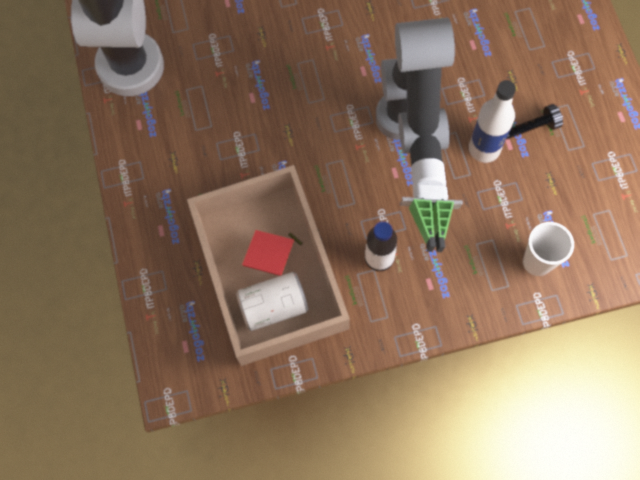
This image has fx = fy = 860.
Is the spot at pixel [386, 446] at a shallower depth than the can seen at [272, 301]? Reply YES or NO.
NO.
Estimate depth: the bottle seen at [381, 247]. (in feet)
4.7
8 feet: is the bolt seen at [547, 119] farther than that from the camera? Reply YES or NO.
NO.
